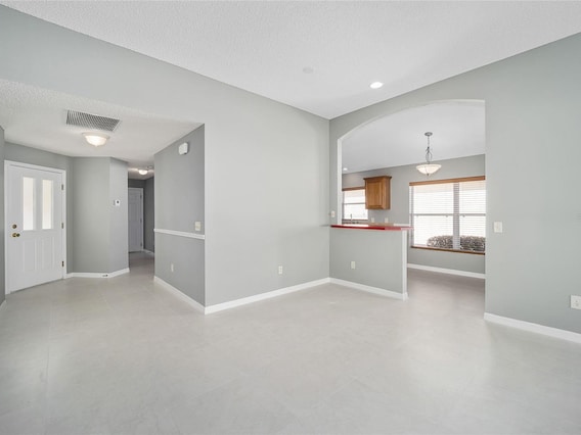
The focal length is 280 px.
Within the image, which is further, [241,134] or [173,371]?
[241,134]

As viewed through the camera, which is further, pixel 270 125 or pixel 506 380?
pixel 270 125

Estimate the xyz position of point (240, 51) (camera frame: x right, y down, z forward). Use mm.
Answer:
(-524, -1746, 2961)

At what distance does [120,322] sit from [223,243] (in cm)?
147

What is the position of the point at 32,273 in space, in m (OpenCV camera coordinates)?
(-4.35, 0.94, 4.68)

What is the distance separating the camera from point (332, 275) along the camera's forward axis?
5.08 m

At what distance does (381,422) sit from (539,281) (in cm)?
251

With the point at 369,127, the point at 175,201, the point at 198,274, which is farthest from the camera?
the point at 369,127

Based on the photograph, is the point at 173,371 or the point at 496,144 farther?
the point at 496,144

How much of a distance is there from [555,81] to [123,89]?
4.40 meters

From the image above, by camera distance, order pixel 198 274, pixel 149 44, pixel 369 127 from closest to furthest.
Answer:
pixel 149 44
pixel 198 274
pixel 369 127

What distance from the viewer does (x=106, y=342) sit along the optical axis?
2.71 meters

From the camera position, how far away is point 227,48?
9.52ft

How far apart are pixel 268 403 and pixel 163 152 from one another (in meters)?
4.39

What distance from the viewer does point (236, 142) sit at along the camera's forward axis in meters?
3.83

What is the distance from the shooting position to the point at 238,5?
2324 mm

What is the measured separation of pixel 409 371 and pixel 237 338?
158 cm

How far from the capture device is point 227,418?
1713 millimetres

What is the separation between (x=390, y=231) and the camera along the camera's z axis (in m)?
4.29

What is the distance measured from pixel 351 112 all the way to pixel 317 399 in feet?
13.9

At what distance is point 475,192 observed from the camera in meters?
6.19

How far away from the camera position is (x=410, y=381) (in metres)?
2.10

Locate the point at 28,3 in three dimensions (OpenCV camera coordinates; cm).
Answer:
(-212, -173, 225)
